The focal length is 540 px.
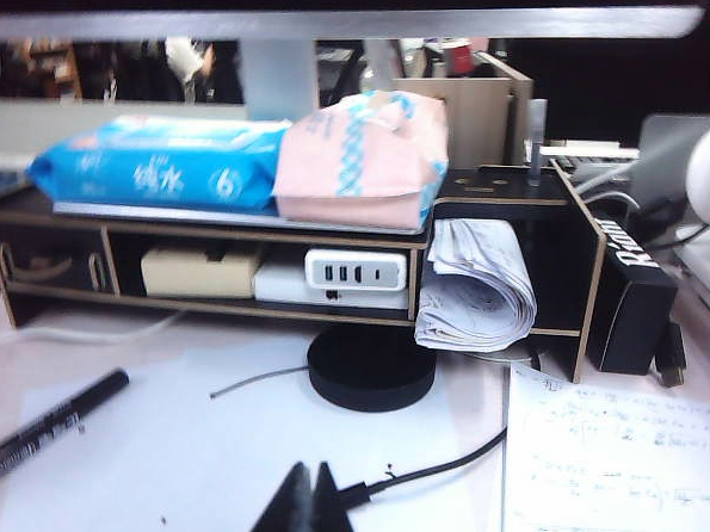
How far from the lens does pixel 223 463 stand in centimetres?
33.8

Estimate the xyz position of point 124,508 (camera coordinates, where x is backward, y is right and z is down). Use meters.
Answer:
(-0.307, -0.127, 0.134)

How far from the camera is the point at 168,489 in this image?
319 millimetres

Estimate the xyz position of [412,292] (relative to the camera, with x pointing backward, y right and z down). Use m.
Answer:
(-0.404, 0.043, 0.020)

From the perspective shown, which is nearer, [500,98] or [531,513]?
[531,513]

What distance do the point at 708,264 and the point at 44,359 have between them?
0.571 meters

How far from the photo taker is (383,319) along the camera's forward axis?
0.415m

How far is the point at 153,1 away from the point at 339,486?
0.374 meters

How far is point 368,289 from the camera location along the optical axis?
1.354 ft

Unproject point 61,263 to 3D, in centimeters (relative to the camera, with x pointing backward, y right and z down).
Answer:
(-43.9, -23.3, -0.2)

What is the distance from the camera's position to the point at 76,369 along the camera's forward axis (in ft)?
1.411

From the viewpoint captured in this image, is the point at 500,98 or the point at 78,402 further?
the point at 500,98

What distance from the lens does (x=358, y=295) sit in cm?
42.4

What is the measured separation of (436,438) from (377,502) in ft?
0.215

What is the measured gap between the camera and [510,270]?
0.356m

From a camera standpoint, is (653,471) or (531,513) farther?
(653,471)

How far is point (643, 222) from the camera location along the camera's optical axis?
0.574 metres

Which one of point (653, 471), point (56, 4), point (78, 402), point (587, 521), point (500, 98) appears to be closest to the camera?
point (587, 521)

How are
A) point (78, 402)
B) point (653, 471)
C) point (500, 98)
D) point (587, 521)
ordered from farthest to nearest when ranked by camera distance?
point (500, 98) > point (78, 402) > point (653, 471) > point (587, 521)

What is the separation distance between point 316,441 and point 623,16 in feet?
1.162

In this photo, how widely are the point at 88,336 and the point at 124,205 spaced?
0.402 feet

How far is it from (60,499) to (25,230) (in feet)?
0.740

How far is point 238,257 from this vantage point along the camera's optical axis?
44.1 centimetres
